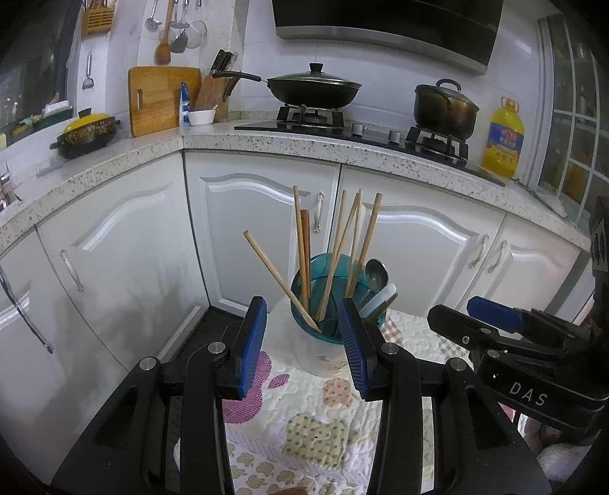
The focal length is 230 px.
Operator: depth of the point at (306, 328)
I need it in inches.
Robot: 9.6 in
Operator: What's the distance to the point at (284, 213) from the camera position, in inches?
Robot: 23.6 in
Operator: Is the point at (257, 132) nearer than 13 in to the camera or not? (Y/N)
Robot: N
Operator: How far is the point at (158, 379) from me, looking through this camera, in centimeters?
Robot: 6.2 cm
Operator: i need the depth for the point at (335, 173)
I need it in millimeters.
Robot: 506 mm
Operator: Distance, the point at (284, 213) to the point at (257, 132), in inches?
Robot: 8.6 in
